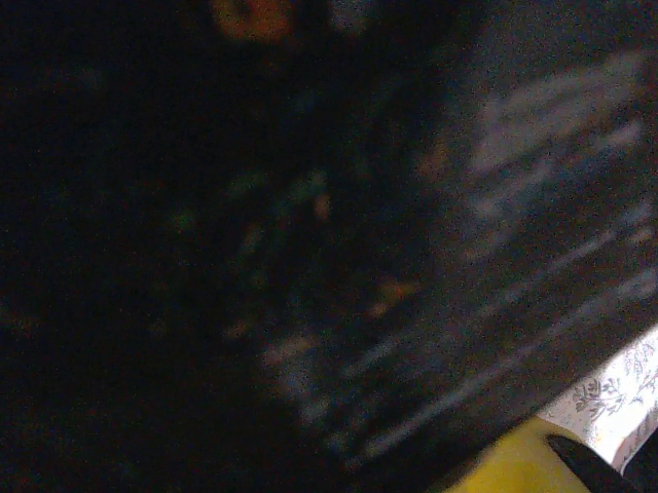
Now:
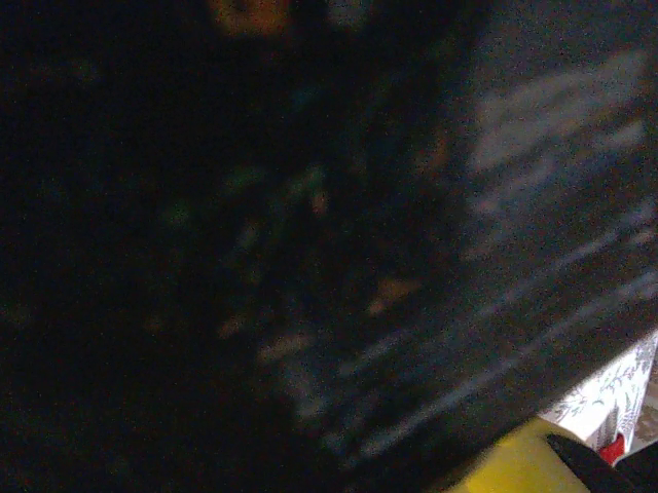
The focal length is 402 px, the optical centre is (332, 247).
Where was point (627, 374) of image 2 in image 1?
out of view
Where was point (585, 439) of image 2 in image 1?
[622, 440]
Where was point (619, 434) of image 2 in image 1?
out of view
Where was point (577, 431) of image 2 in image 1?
[613, 432]
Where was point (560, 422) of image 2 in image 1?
[595, 422]
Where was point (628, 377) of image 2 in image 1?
out of view
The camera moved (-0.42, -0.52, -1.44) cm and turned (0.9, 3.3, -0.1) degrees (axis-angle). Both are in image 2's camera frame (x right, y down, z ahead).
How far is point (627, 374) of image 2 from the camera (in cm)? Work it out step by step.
In image 1: out of view, so can't triangulate
Depth by eye ≈ 43.3 cm
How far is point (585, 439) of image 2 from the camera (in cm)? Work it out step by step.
In image 1: (622, 440)
Lens distortion: small
Corrected for the turn = (622, 440) rotated by (-0.9, -3.3, 0.1) degrees = (590, 441)
Disparity in x = 590 - 585 = 5 px, too small to triangulate
Depth by eye ≈ 38.9 cm
